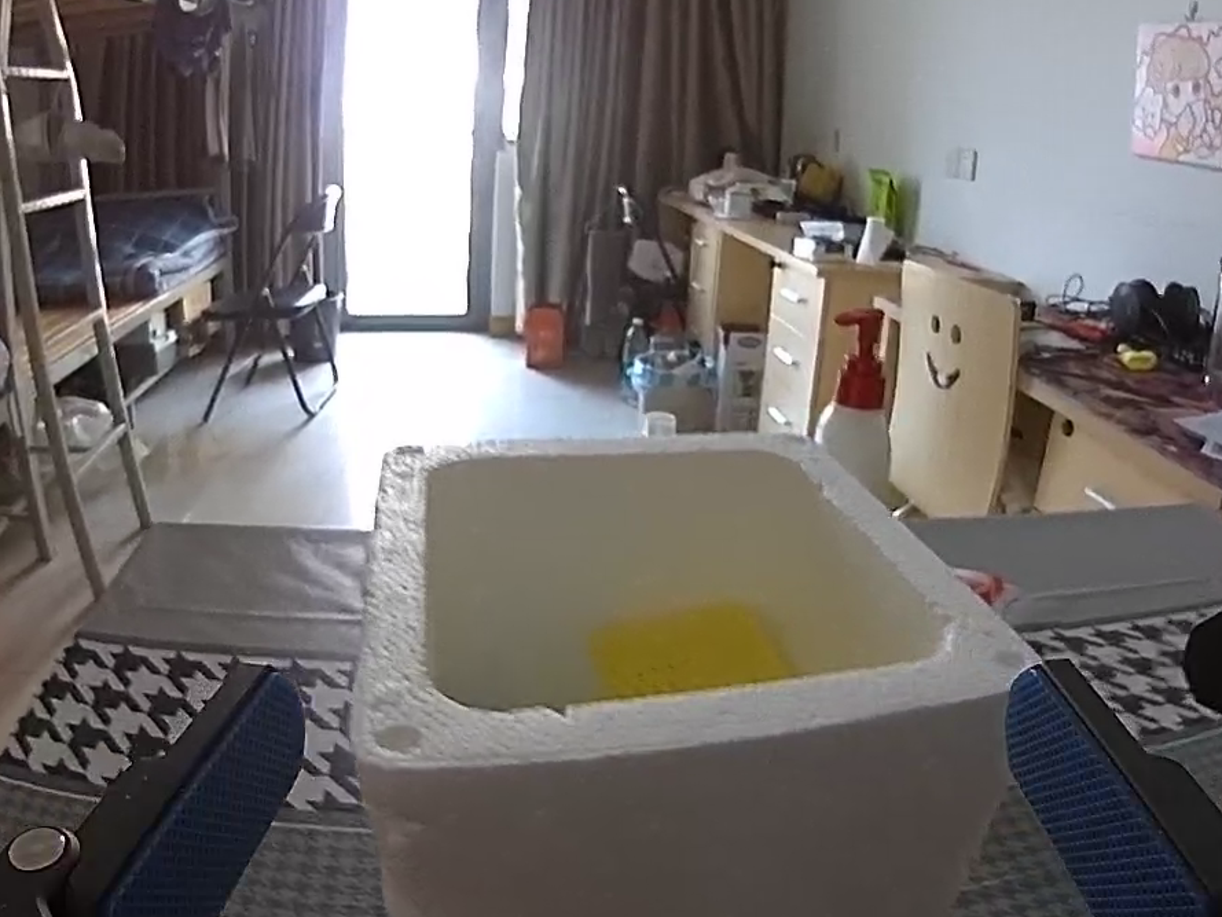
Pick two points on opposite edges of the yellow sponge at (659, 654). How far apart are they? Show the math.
Real size ≈ 7.4 cm
Endpoints: (591, 664), (778, 637)
Apparent size = √((778 - 591)² + (664 - 637)²) = 189 px
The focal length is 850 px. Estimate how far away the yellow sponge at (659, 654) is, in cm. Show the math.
Depth = focal length × real size / apparent size = 850 × 7.4 / 189 = 33.3 cm
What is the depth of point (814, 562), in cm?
30.7
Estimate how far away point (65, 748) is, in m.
0.319
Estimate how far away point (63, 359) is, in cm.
179.9
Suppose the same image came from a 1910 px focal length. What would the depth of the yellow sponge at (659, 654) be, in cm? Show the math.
Depth = focal length × real size / apparent size = 1910 × 7.4 / 189 = 74.8 cm
